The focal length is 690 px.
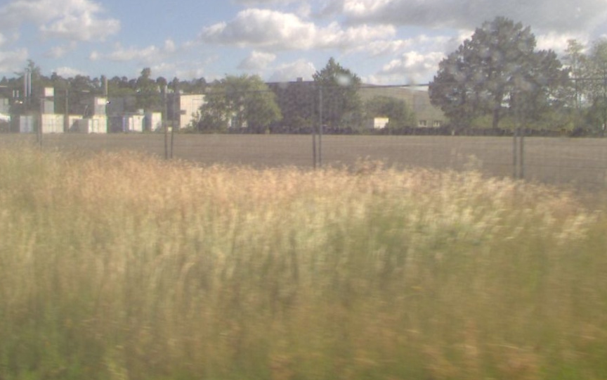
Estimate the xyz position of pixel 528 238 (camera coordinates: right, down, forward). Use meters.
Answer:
(2.13, 0.44, 6.65)

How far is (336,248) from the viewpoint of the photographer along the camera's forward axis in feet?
17.8

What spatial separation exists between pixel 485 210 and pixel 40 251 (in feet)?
12.9

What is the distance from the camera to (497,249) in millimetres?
5595

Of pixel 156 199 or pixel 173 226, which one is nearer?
pixel 173 226

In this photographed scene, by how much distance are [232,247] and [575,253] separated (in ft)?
9.18

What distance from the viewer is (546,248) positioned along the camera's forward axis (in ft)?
20.2

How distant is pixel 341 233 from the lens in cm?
555

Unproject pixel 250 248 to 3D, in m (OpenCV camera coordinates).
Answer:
(-0.42, 0.43, 5.39)

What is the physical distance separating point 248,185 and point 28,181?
3261 millimetres

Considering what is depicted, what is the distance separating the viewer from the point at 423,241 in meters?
5.77

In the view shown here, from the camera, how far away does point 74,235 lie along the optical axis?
6495 mm

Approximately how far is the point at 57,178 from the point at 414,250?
560cm

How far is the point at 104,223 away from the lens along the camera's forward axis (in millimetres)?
7194

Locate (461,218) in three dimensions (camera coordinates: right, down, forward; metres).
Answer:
(1.32, 0.23, 5.87)

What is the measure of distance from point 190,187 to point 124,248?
3308 mm

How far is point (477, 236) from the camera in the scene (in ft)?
17.8

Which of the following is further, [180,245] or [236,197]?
[236,197]

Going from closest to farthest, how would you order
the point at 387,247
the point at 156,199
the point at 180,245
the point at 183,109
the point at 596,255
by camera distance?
1. the point at 387,247
2. the point at 596,255
3. the point at 180,245
4. the point at 156,199
5. the point at 183,109

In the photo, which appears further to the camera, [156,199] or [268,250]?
[156,199]

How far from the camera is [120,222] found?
656 cm

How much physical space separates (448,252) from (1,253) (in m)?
3.66

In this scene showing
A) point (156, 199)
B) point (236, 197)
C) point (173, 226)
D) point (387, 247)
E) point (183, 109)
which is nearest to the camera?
point (387, 247)
